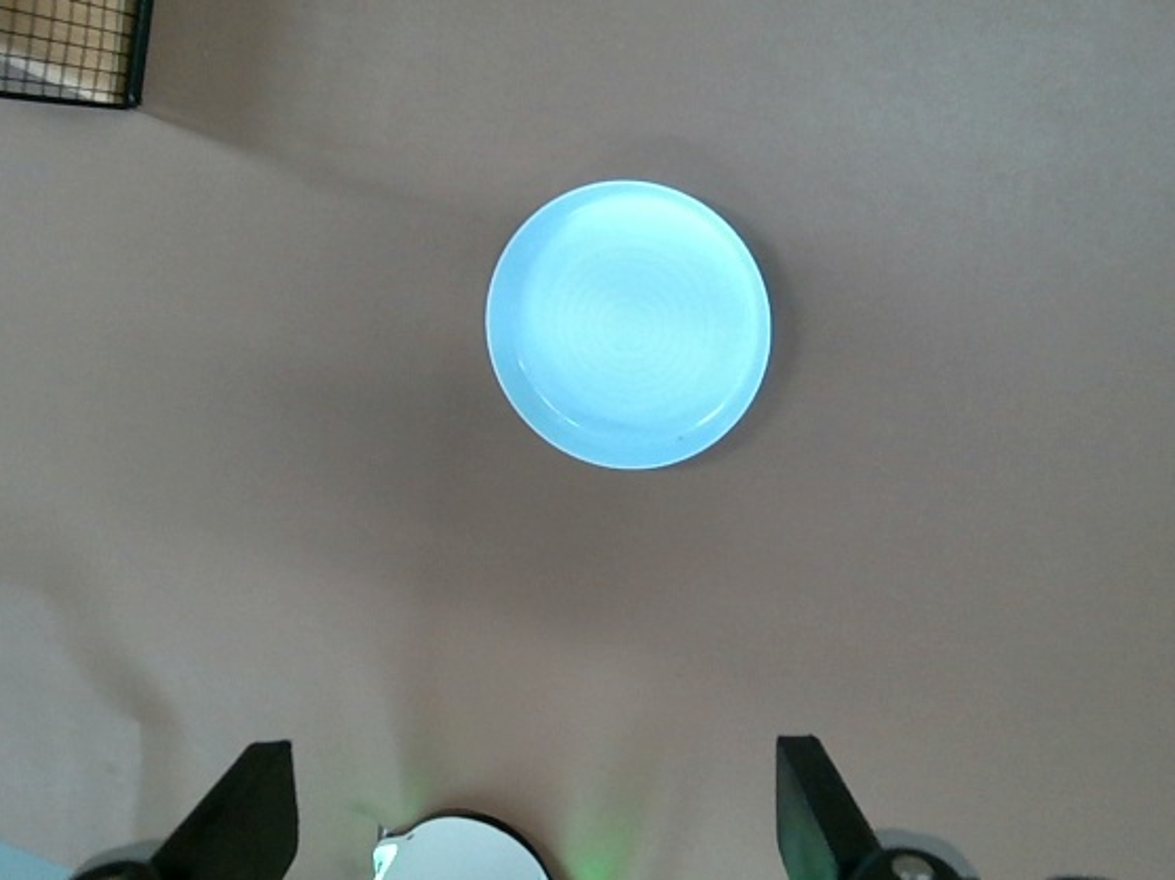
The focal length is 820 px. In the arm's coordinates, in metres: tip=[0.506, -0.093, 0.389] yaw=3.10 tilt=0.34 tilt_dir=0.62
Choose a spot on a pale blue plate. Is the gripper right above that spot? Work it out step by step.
Pale blue plate: at (629, 315)
Where the gripper would land: (727, 360)
Error right in the image ≈ -0.064 m
Error up in the image ≈ 0.026 m
Image right, in the arm's axes = (cos(yaw), sin(yaw)) = (cos(3.10), sin(3.10)) = (-0.999, 0.042)
Image up, in the arm's axes = (-sin(yaw), cos(yaw)) = (-0.042, -0.999)
Move = error right × image right + error up × image up = -0.064 × (-0.999, 0.042) + 0.026 × (-0.042, -0.999) = (0.063, -0.029) m
New position = tip + move = (0.506, -0.093) + (0.063, -0.029) = (0.569, -0.122) m
Distance to move = √(0.063² + (-0.029)²) = 0.069 m
Lined up (within 0.02 m)? 0.069 ≥ 0.02, so no
